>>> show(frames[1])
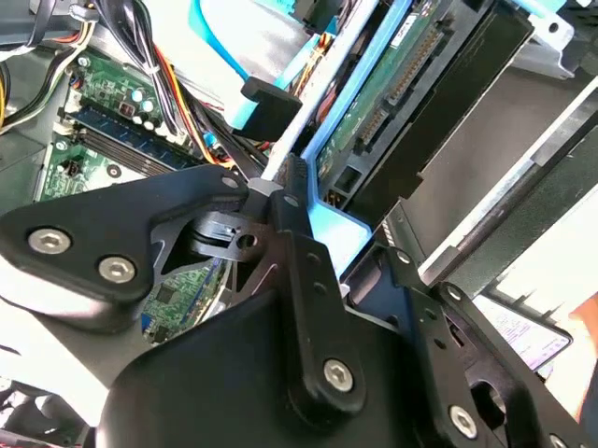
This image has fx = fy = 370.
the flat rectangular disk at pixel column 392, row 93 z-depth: 13 cm
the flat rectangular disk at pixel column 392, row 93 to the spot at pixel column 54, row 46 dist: 26 cm
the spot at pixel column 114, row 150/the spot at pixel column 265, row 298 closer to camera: The spot at pixel column 265, row 298
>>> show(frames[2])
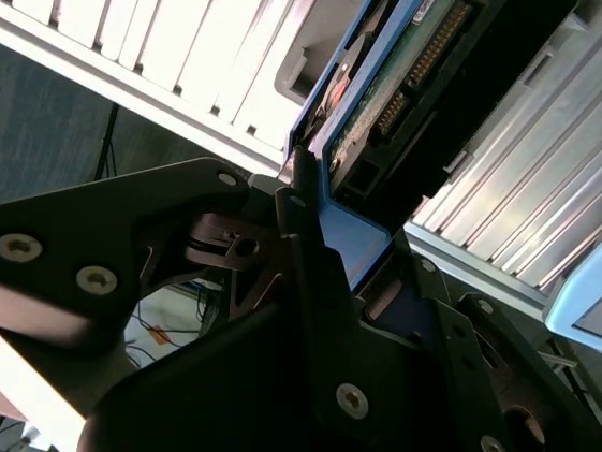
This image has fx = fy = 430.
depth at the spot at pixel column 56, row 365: 7 cm
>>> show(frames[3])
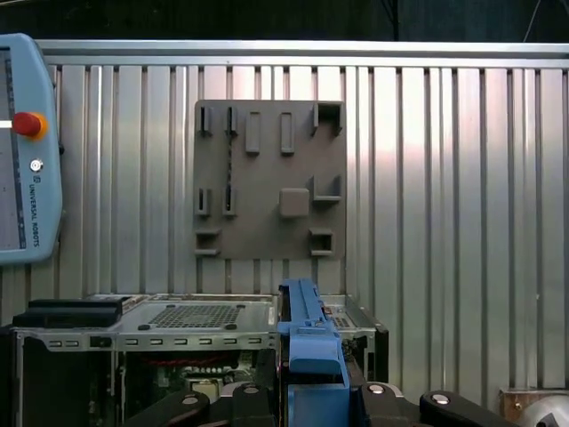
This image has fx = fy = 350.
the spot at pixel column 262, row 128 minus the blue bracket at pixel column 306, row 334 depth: 33 cm
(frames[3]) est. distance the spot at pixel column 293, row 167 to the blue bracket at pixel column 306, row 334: 35 cm
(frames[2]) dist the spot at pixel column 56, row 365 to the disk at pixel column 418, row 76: 11 cm
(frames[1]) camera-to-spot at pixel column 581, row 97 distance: 13 cm
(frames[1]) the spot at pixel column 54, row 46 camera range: 26 cm
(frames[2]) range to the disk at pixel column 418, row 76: 12 cm
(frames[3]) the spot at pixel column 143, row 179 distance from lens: 48 cm
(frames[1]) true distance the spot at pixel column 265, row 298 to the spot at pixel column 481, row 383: 7 cm
